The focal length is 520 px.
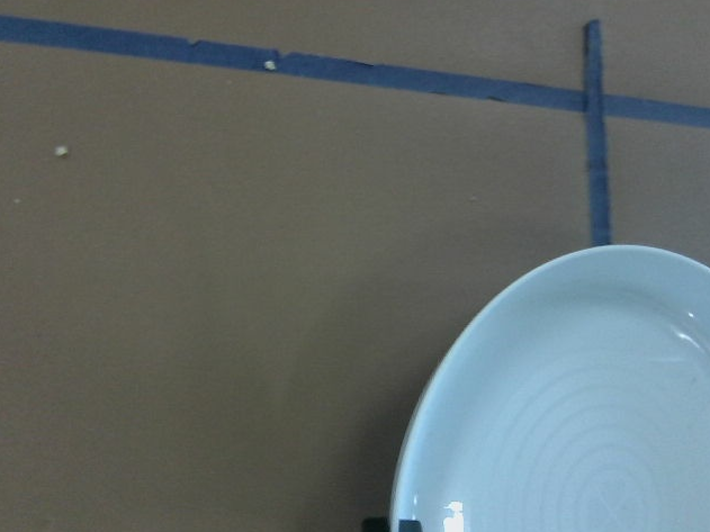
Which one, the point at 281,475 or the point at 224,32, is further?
the point at 224,32

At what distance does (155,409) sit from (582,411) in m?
0.147

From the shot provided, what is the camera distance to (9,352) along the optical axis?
6.47 inches

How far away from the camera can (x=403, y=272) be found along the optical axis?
19.5cm

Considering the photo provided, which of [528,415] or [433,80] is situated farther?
[433,80]

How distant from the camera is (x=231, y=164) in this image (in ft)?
0.618

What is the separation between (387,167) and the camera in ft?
0.660

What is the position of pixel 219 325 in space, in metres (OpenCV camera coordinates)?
(-0.046, 0.020, 0.178)

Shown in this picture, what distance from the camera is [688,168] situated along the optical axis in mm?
232

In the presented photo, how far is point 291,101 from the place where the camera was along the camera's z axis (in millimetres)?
197

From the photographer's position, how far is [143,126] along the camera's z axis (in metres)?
0.184

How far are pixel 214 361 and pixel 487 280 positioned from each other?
0.346 ft

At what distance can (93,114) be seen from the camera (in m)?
0.181

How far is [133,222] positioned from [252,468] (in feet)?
0.302

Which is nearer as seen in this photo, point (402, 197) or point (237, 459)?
point (237, 459)

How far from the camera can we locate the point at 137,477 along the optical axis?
16.6 centimetres

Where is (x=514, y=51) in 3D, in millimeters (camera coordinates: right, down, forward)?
(68, -91, 222)

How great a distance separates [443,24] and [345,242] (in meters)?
0.103

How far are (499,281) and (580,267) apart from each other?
3.3 centimetres

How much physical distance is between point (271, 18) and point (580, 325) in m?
0.162

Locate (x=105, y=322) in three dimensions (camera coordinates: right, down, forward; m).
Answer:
(-0.082, 0.018, 0.171)
